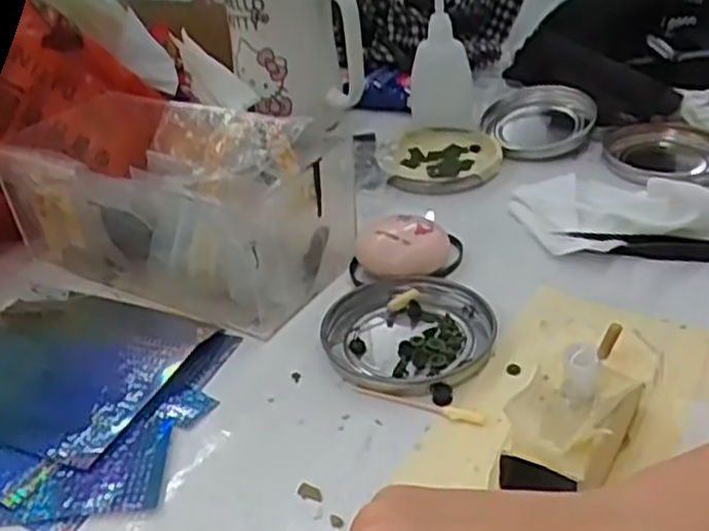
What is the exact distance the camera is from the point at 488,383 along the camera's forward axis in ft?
1.121

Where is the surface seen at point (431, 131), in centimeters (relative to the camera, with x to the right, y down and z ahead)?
(5.4, -9.4, 55.3)

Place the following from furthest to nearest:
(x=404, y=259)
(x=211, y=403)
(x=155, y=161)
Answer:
1. (x=155, y=161)
2. (x=404, y=259)
3. (x=211, y=403)

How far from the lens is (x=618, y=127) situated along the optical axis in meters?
0.532

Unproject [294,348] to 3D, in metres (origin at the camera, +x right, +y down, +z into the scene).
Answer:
(-0.028, 0.039, 0.373)

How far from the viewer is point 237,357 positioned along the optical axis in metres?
0.374

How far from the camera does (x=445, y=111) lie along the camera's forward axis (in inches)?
21.97

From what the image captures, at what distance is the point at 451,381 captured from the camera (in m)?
0.338

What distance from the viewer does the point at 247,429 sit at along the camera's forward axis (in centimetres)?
33.4

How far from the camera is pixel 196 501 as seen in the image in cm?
30.2

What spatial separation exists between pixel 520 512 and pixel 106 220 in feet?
0.949

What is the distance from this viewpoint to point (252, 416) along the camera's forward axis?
340 mm

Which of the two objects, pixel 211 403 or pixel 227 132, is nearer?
pixel 211 403

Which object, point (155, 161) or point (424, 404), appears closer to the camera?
point (424, 404)

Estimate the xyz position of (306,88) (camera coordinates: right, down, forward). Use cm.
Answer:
(-3.3, -12.3, 55.1)

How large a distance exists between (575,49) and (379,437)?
0.324 m

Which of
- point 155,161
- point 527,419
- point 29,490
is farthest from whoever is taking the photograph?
point 155,161

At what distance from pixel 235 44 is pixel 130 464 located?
0.333 m

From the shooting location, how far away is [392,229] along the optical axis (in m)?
0.408

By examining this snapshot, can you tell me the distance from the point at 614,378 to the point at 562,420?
3.1 centimetres

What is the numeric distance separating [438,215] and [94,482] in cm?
25.0

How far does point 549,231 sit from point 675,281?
0.073m

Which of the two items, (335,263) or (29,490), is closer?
(29,490)
